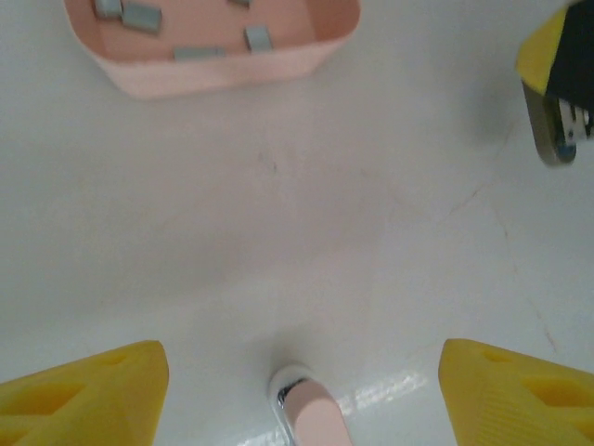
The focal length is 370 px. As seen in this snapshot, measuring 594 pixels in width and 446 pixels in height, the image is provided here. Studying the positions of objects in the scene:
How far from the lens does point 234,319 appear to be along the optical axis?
18.6 centimetres

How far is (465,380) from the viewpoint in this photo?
0.265ft

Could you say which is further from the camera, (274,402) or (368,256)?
(368,256)

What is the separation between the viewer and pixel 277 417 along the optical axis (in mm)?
180

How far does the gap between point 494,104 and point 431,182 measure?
0.080m

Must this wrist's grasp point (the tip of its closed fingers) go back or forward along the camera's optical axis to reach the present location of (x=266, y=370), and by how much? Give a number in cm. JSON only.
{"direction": "forward", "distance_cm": 9.3}

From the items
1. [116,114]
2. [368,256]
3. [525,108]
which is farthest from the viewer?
[525,108]

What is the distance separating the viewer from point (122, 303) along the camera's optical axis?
17.3 centimetres

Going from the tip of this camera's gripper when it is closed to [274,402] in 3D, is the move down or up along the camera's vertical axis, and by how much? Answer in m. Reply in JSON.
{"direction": "down", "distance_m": 0.055}

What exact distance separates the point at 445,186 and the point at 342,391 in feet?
0.450

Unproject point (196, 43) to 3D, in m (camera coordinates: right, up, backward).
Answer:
(-0.055, 0.098, -0.198)

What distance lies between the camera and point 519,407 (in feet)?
0.201

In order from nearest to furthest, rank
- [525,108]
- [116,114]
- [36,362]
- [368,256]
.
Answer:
[36,362], [116,114], [368,256], [525,108]

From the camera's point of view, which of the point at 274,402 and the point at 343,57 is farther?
the point at 343,57

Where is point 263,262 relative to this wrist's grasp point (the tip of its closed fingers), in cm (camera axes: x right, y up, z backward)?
(-2.0, 1.4, -9.9)

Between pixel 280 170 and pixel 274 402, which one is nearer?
pixel 274 402

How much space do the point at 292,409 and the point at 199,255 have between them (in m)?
0.085

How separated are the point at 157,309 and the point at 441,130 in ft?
0.653

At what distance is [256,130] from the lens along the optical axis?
0.201 metres

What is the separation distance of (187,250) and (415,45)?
193mm

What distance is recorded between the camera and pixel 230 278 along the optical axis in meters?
0.188

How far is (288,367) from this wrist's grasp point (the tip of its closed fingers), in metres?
0.104

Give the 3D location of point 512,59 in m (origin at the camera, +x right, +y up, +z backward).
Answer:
(0.154, 0.117, -0.259)

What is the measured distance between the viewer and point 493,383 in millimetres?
69

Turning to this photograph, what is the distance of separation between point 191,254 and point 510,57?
0.257 metres

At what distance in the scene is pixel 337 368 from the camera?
0.644 feet

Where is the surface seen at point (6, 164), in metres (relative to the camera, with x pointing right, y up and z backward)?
(-0.135, 0.027, -0.168)
